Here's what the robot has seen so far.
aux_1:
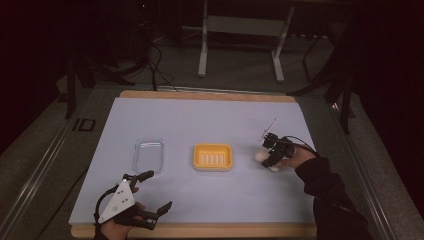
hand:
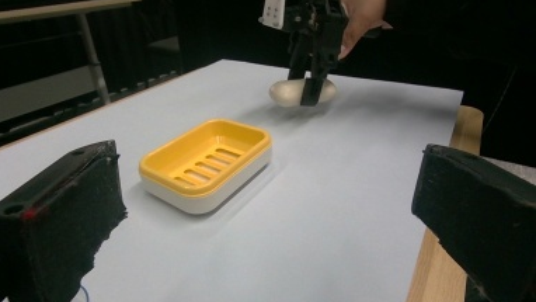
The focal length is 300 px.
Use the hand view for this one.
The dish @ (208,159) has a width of 0.135 metres.
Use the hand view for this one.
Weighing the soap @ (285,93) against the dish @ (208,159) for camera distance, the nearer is the dish.
